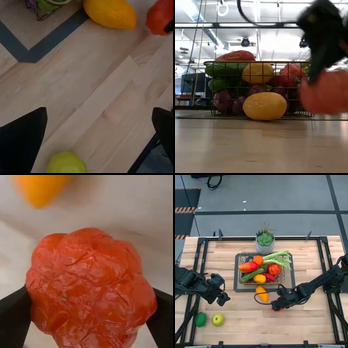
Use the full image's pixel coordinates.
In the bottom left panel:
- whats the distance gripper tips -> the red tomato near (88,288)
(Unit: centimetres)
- 3.3 cm
